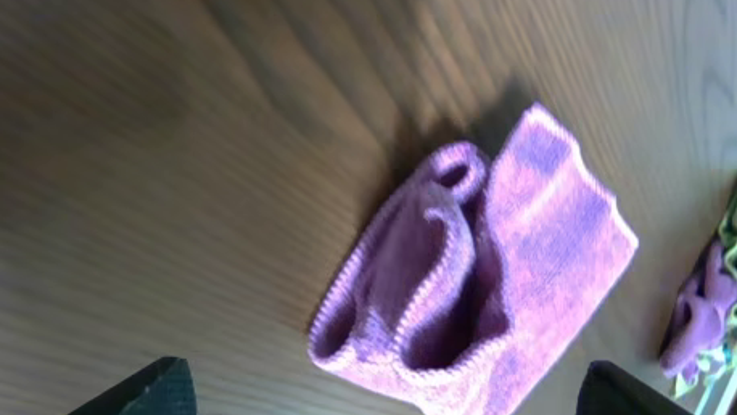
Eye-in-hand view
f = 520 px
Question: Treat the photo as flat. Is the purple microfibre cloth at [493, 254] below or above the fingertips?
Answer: Above.

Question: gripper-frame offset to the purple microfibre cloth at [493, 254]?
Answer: Right by 0.041 metres, then down by 0.027 metres, then forward by 0.088 metres.

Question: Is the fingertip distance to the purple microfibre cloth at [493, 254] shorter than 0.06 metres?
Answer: No.

